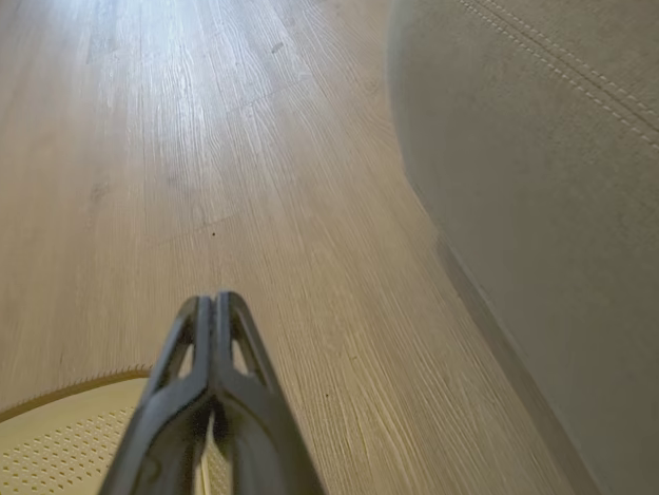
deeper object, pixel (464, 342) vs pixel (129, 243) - pixel (129, 243)
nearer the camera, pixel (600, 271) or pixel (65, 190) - pixel (600, 271)
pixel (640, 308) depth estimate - 26 centimeters
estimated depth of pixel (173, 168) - 92 centimeters
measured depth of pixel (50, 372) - 68 centimeters
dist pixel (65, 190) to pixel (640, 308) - 99 centimeters
